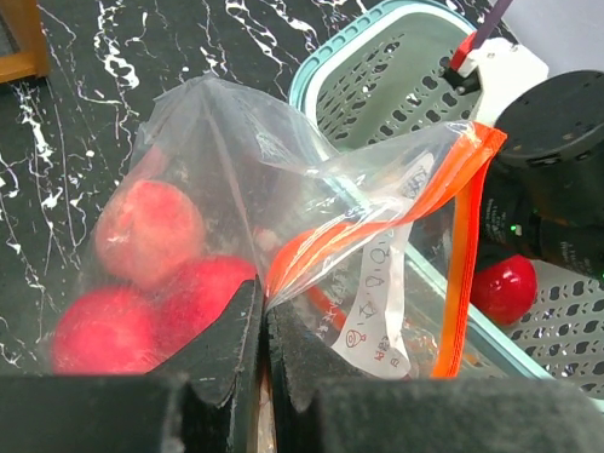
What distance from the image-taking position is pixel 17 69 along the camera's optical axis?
38.9cm

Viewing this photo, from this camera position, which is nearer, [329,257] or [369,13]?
[329,257]

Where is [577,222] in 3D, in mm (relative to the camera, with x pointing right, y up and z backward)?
(136, 2, -242)

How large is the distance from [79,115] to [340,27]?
1.067 ft

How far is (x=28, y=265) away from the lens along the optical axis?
0.355 meters

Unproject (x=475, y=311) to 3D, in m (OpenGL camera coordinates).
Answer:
(0.098, -0.049, -0.276)

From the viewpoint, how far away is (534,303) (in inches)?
16.85

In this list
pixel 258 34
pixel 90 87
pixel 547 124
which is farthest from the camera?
pixel 258 34

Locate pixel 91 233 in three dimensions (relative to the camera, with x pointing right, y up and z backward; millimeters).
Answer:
(-173, -5, -379)

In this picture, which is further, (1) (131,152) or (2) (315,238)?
(1) (131,152)

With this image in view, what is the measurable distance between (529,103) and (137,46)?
0.374 meters

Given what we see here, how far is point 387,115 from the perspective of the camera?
1.380ft

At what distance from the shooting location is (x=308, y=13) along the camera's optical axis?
565mm

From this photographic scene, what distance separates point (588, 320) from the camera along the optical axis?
1.215ft

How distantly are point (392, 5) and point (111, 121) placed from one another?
260mm

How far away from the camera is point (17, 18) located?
1.224ft

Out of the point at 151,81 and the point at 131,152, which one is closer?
the point at 131,152

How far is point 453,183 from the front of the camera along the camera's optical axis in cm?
14.6

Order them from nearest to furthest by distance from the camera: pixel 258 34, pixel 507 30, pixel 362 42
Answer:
pixel 362 42, pixel 258 34, pixel 507 30

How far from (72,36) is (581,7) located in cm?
64.1

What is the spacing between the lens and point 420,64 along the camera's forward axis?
386 mm

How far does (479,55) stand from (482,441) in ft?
1.044

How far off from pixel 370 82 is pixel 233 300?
301 millimetres
